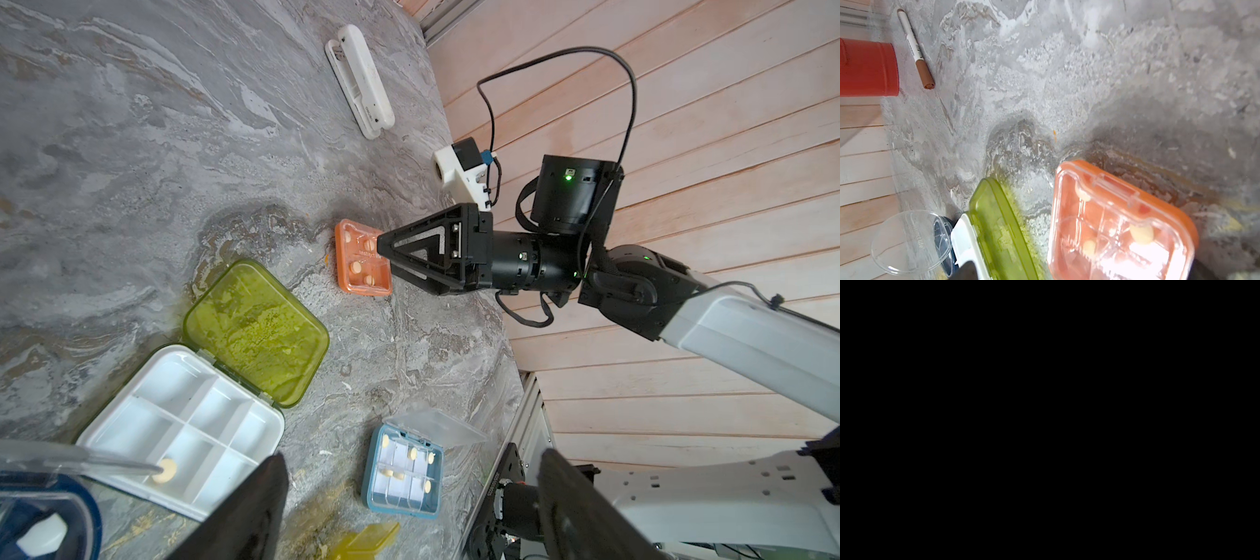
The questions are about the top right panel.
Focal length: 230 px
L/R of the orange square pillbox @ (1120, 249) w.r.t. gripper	right
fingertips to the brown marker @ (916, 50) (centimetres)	33.6
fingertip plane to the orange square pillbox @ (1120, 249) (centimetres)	0.6
